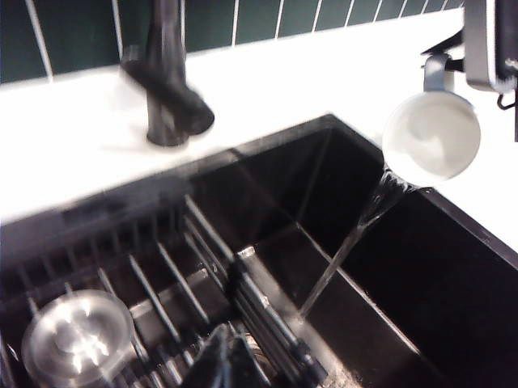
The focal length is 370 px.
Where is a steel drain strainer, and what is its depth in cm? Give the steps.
Position in the image: (77, 339)
Opposite edges: (23, 338), (133, 338)
Size in the image = 133 - 23 = 110 px
True size ≈ 9.0 cm
Distance from the camera = focal length × true size / size in the image = 370 × 9.0 / 110 = 30.3 cm
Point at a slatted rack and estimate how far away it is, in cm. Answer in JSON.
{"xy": [163, 283], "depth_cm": 38.4}
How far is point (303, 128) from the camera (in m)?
0.492
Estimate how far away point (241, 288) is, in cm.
34.1
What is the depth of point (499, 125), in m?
0.596
